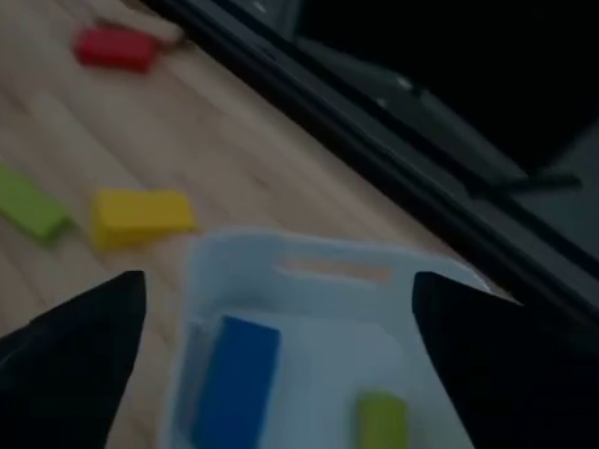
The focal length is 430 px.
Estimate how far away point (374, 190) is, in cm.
32.0
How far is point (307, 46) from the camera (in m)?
1.803
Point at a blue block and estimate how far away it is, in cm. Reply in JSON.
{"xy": [233, 365], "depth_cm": 20.7}
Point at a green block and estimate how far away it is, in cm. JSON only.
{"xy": [380, 420], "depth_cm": 21.7}
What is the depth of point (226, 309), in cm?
24.8
